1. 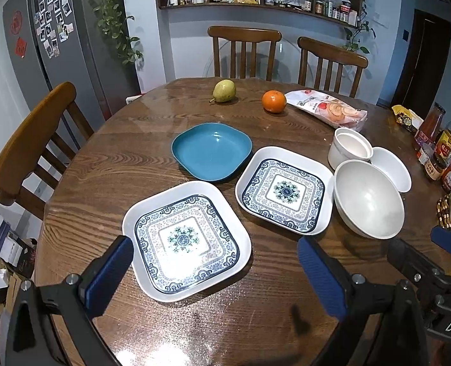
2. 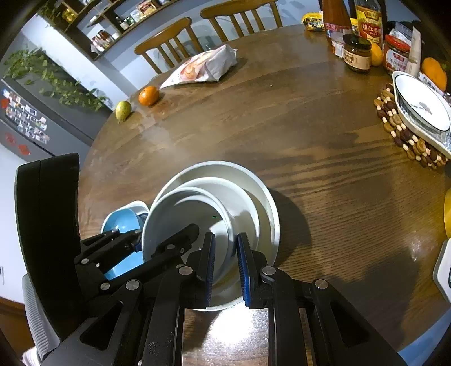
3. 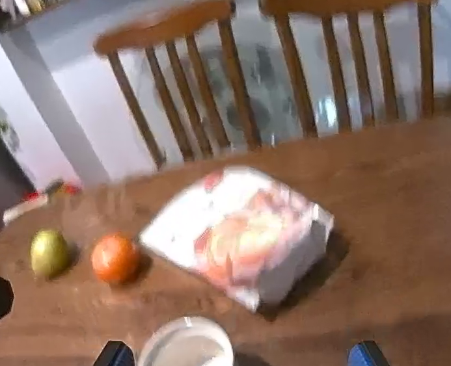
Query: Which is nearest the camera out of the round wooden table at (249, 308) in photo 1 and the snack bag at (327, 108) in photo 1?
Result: the round wooden table
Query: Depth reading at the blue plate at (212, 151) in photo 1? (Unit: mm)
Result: 352 millimetres
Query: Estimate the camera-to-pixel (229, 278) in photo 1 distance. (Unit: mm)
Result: 218 millimetres
